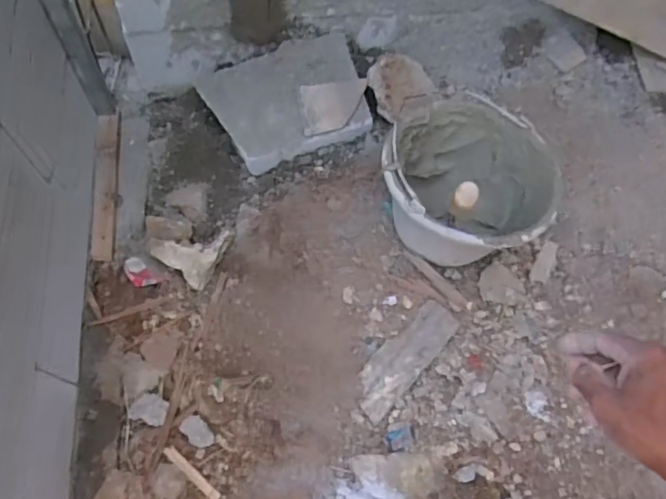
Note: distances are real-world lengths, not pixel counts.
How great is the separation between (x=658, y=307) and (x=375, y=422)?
0.457m

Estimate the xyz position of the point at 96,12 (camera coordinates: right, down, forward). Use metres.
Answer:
(-0.446, -0.446, 1.086)

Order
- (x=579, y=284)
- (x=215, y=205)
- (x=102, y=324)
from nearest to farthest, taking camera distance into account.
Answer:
(x=579, y=284), (x=102, y=324), (x=215, y=205)

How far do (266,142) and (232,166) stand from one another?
12.2 cm

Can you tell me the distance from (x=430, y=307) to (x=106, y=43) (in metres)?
0.846

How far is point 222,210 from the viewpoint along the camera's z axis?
3.752 ft

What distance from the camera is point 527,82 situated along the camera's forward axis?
107.7cm

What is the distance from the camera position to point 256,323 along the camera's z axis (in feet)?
3.357

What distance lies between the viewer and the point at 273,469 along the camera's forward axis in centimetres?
93.4

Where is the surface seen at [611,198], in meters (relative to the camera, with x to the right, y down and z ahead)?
(0.461, -0.085, 0.990)

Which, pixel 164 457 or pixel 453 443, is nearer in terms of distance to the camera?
pixel 453 443

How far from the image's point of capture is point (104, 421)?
1000mm

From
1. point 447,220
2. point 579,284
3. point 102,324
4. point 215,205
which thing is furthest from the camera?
point 215,205

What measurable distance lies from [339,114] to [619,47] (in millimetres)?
532

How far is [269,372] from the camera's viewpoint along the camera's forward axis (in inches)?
39.05

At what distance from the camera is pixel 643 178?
1.015 m

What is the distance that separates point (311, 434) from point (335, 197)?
389 millimetres

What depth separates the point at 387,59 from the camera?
3.376 feet

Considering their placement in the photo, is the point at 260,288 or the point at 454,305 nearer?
the point at 454,305

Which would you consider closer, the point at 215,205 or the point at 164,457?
the point at 164,457

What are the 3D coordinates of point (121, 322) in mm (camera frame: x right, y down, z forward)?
(-387, 133, 1055)

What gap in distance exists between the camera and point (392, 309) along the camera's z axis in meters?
0.909

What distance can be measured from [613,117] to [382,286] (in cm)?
53.8
